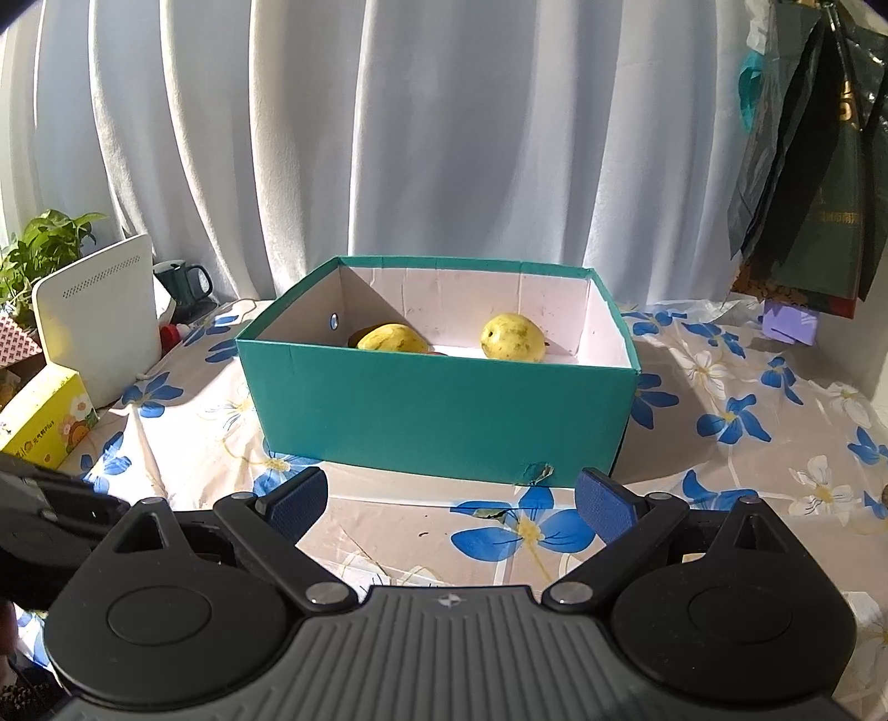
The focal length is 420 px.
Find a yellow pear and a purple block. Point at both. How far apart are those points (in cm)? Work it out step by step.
Yellow pear: pixel (510, 336), depth ≈ 40.6 cm
Purple block: pixel (787, 324), depth ≈ 37.5 cm
Offset across the image ≈ 35.1 cm
Depth offset = 40.6 − 37.5 = 3.1 cm
Distance = √(offset across the image² + depth offset²) = √(35.1² + 3.1²) = 35.2 cm
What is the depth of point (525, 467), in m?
0.294
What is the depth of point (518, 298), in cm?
44.1
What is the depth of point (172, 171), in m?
0.503
